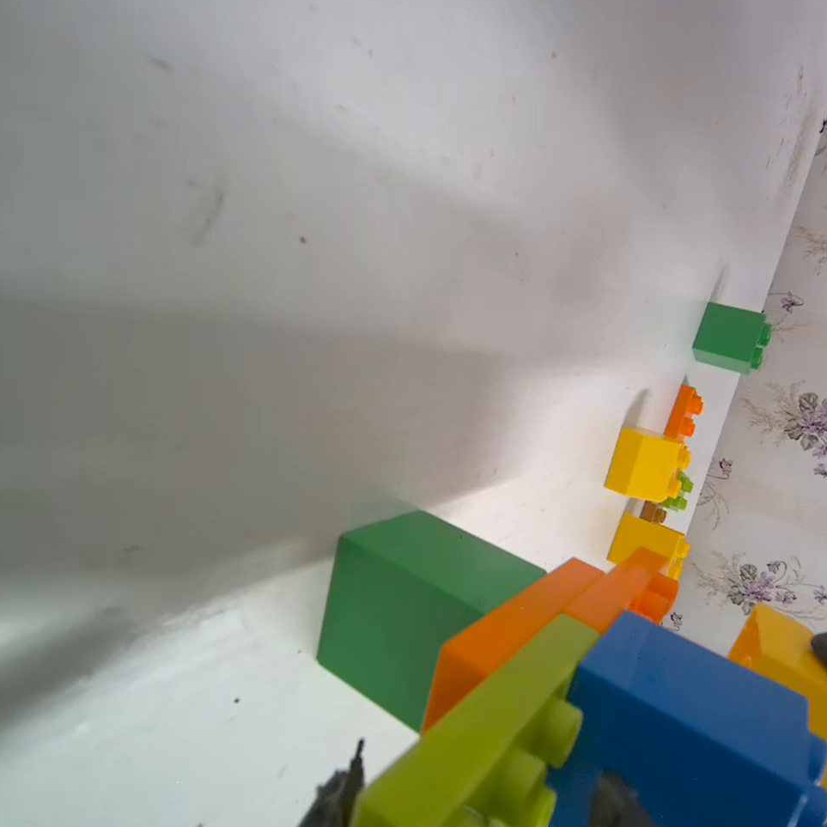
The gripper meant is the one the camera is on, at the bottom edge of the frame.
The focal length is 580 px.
**Measure the gap from the fingertips to the lime green plate at (x=471, y=795).**
Approx. 2.9 centimetres

**Suppose you drive the end effector forward by 5.8 centimetres. Would you still come up short of the green brick at (x=407, y=611)? Yes or no?**
No

**How far do I shift left or right to line up with the green brick at (x=407, y=611)?**
1.6 centimetres to the left

